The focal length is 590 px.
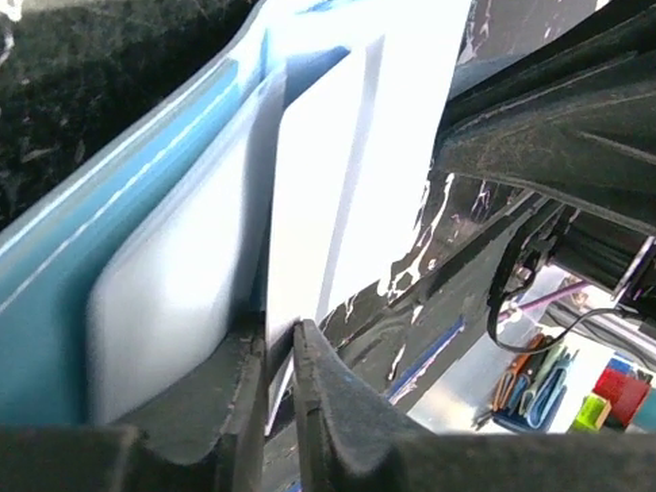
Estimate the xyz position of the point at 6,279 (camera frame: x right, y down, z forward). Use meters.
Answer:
(-0.045, 0.005, 0.078)

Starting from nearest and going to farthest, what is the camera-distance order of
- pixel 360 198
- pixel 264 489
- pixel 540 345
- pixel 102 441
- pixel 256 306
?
pixel 102 441, pixel 256 306, pixel 360 198, pixel 264 489, pixel 540 345

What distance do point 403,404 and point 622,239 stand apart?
203mm

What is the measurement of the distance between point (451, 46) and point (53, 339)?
0.121 m

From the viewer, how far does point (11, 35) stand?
7.1cm

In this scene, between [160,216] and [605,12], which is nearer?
[160,216]

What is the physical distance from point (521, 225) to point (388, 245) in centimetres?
23.9

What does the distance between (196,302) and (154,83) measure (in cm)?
4.1

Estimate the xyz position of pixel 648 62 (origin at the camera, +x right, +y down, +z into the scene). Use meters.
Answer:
(0.076, -0.043, 0.144)

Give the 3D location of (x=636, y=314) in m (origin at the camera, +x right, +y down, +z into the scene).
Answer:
(0.224, 0.050, 0.440)

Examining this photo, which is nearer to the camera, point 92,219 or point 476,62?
point 92,219

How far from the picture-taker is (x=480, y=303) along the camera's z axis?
0.416 m

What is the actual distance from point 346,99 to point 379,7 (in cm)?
2.0

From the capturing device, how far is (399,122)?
0.153 meters

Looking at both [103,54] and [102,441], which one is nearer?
[102,441]

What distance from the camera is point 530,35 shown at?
0.735 feet

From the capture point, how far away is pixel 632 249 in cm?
43.3

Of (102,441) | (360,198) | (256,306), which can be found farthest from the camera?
(360,198)

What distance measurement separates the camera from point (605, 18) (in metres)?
0.157

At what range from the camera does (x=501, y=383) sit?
2.674ft

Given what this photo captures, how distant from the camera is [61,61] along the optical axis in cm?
7.9

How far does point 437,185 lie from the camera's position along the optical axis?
0.740 feet

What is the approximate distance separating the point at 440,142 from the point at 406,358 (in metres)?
0.189
